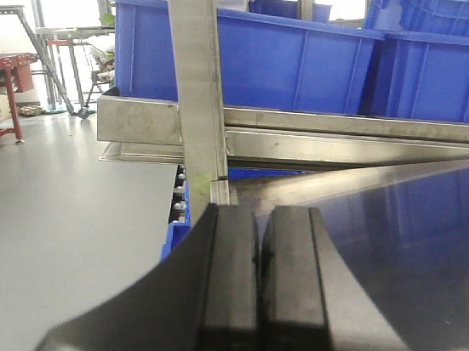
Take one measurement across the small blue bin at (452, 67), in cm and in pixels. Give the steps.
Actual size ≈ 14.7 cm
Opposite edges: (448, 121), (455, 36)
Apparent size = √((455 - 448)² + (121 - 36)²) = 85 px
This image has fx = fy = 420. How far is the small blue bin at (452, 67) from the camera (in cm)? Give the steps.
Depth = focal length · actual size / apparent size = 420 · 14.7 / 85 = 72.6 cm
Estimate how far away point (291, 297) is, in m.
0.08
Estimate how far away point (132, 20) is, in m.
0.67
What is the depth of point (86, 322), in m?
0.07
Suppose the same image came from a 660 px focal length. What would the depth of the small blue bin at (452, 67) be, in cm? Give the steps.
Depth = focal length · actual size / apparent size = 660 · 14.7 / 85 = 114.1 cm
